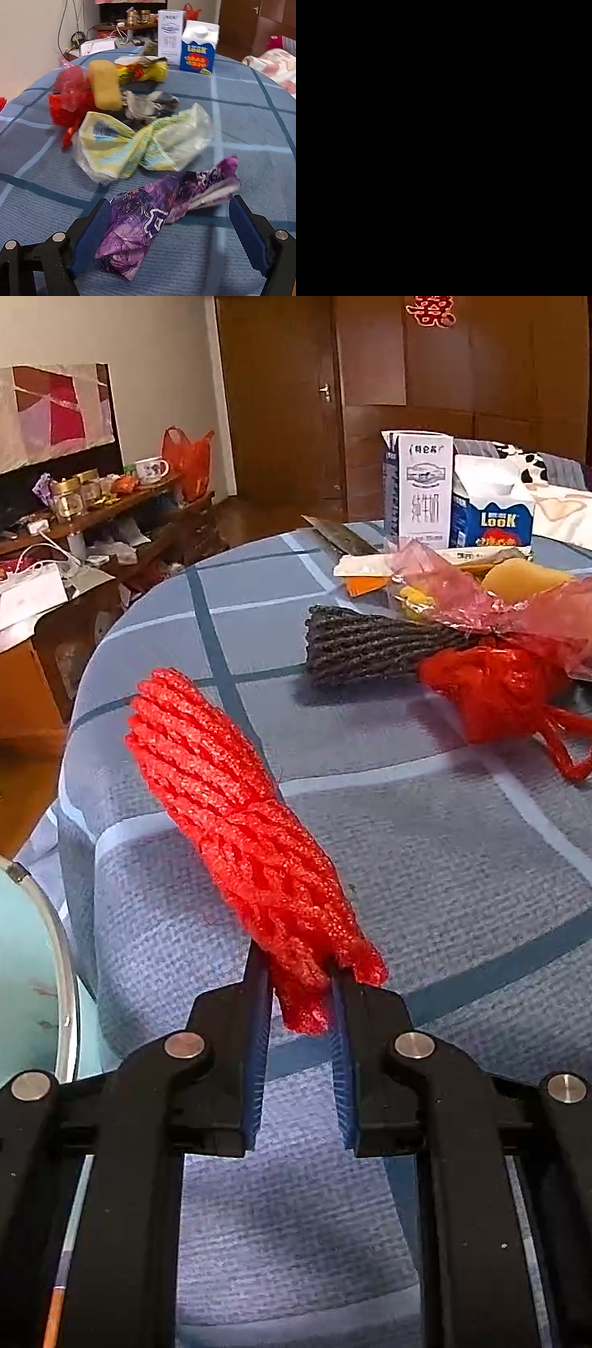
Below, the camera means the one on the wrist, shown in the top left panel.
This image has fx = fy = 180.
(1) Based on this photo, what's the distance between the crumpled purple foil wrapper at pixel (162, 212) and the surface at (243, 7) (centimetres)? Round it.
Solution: 412
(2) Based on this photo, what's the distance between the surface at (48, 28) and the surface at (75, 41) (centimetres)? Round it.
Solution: 28
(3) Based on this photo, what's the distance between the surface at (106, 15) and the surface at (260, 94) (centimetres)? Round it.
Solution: 156
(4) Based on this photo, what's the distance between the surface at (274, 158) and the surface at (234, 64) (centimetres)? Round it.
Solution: 33
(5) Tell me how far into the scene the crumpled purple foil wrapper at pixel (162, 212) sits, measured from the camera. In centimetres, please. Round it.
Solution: 12
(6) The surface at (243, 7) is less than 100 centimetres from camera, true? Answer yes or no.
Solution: no
